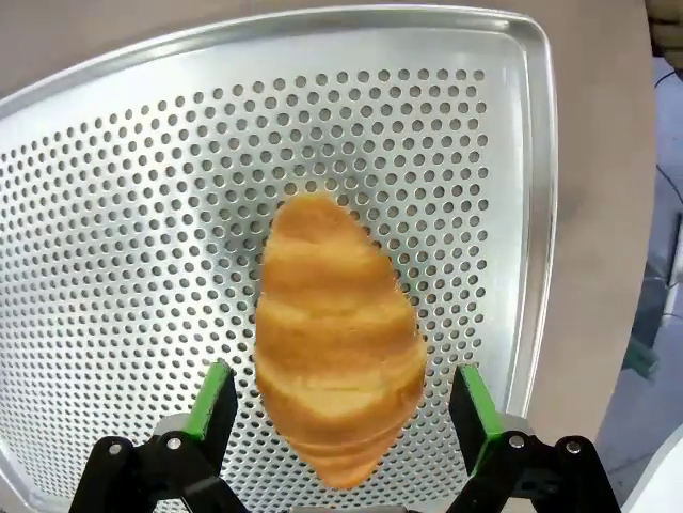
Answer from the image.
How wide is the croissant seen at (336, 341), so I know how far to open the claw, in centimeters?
6.4 cm
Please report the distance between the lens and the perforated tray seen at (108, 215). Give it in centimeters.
14.8 cm
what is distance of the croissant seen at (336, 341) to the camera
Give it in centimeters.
12.6 cm
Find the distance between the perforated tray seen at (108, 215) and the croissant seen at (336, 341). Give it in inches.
4.5 in
